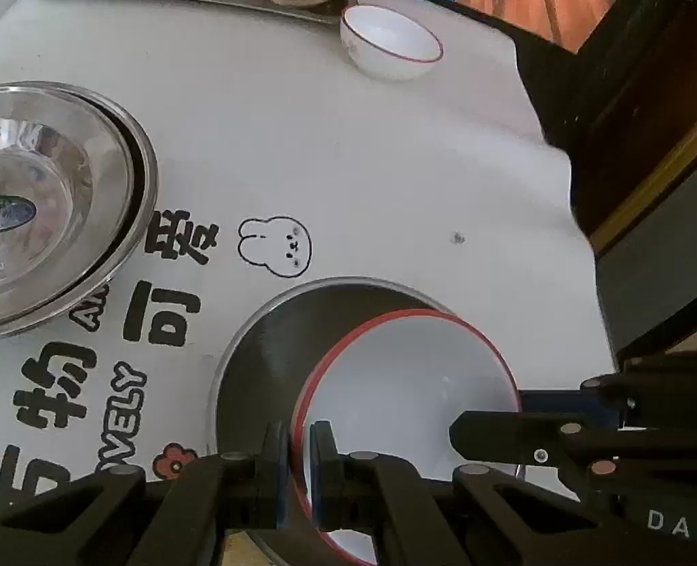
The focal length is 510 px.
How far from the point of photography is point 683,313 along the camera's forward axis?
29.64 inches

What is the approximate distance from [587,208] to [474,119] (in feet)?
2.47

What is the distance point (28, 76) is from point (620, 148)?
1.04 m

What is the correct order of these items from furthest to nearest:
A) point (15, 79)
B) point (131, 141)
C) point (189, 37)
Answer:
point (189, 37)
point (15, 79)
point (131, 141)

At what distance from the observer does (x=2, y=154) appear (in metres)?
0.23

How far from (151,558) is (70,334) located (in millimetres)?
175

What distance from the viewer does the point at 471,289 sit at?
302 mm

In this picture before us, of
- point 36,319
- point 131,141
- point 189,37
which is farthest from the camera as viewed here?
point 189,37

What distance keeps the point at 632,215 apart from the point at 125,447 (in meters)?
1.02

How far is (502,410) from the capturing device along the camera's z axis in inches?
7.08

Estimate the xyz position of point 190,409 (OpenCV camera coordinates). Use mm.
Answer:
(-67, 54, 206)

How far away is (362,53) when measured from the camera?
37.2cm

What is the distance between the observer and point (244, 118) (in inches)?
12.54

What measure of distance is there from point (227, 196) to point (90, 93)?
0.10 meters

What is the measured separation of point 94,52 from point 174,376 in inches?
10.19

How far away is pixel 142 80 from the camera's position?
30.9 cm

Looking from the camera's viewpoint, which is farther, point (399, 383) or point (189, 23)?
point (189, 23)

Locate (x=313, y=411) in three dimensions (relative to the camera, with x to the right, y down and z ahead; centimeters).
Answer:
(-1.1, 4.2, 16.3)

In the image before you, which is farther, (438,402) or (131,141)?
(131,141)

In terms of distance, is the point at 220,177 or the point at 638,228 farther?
the point at 638,228

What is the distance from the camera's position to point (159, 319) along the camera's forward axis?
223 mm

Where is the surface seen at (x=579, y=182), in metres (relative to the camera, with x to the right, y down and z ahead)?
(0.533, -0.235, 1.068)

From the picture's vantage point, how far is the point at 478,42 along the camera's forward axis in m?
0.52
